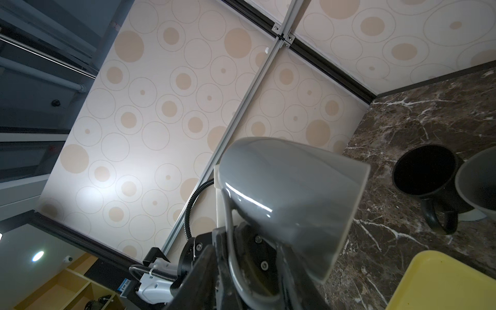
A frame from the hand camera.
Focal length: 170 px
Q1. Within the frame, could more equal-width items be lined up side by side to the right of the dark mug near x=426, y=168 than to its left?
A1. no

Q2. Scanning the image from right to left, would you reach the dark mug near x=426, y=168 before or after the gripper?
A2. before

